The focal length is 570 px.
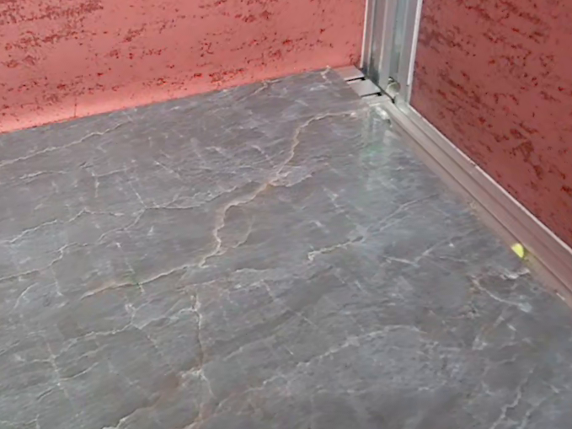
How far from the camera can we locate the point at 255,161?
383 mm

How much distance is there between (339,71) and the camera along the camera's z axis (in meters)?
0.533

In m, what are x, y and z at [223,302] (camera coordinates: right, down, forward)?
(-0.034, 0.041, 0.287)

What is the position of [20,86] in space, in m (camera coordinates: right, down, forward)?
(-0.218, -0.098, 0.427)

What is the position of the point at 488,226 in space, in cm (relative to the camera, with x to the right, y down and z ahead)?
(10.5, 0.5, 33.4)

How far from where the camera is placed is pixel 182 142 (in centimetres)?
40.0

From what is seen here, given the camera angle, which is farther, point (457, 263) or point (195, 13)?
point (195, 13)

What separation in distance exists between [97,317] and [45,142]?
181mm

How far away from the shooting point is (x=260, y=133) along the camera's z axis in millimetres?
408

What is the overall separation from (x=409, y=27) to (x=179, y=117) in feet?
0.692

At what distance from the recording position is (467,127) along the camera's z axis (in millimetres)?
468

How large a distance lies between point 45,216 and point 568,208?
32.7 centimetres

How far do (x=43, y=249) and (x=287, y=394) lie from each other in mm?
163

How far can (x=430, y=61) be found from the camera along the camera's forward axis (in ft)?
1.616

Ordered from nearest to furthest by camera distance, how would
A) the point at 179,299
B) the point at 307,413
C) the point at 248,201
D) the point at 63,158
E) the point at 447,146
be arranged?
the point at 307,413 < the point at 179,299 < the point at 248,201 < the point at 63,158 < the point at 447,146

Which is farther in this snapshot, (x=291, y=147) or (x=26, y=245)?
(x=291, y=147)

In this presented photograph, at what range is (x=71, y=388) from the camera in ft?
0.808

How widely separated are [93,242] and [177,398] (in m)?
0.114

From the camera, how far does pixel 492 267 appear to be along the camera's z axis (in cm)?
31.0

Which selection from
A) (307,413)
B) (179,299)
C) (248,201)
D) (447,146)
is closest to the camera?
(307,413)

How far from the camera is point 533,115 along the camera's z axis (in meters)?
0.402

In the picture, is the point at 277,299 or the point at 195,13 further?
the point at 195,13

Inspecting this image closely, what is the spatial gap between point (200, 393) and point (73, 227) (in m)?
0.138
